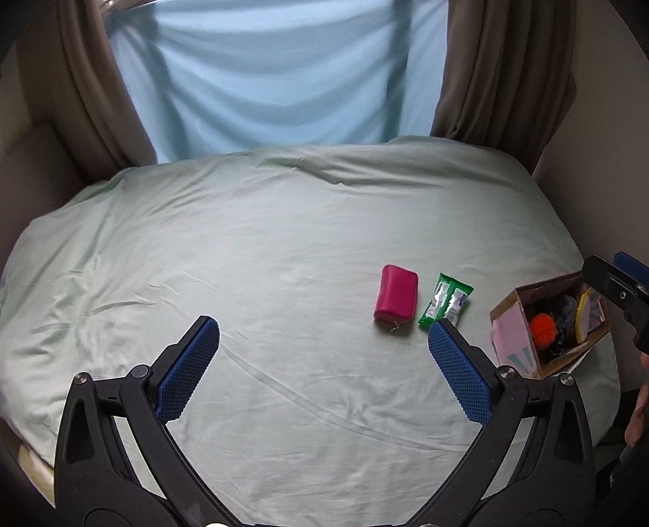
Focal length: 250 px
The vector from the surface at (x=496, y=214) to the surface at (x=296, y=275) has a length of 56.5 cm.
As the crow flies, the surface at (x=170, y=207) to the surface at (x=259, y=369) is 50.5 cm.
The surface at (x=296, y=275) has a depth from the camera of 46.9 cm.
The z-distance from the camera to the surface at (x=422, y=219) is 56.3 cm.
